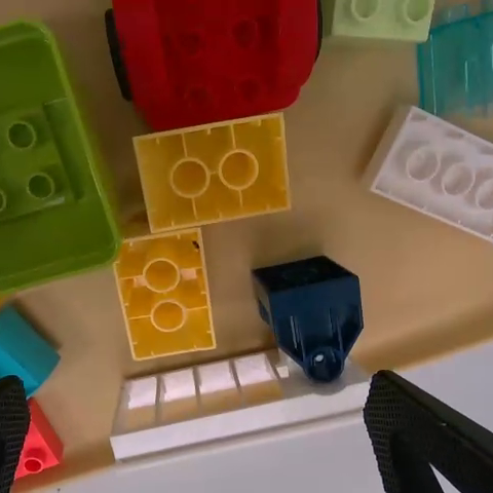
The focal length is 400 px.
Operator: Is the straight-line separation between the blue brick at (309, 298) and the gripper's fingertips more than 10 cm? Answer yes or no.
Robot: No
Operator: Which object has the smaller distance to the gripper's fingertips, the green block at (374, 20) or the yellow block at (219, 172)?
Robot: The yellow block
